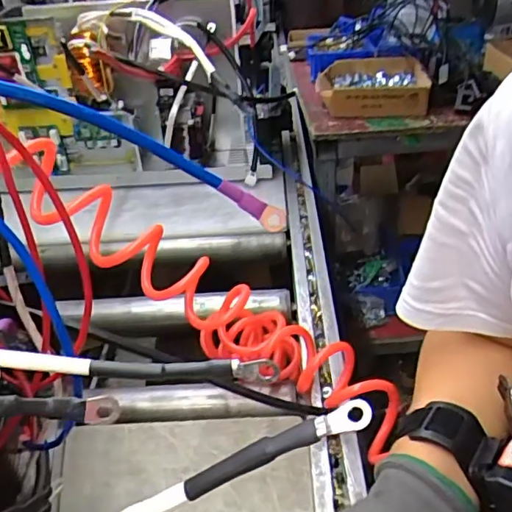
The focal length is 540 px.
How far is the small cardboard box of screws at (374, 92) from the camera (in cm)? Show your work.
Opposite edges: (315, 89), (431, 86)
Physical span ≈ 22.4 cm
Apparent span = sqrt((431 - 315)^2 + (89 - 86)^2) = 116 px
Depth = focal length * physical span / apparent span = 540 * 22.4 / 116 = 104.3 cm
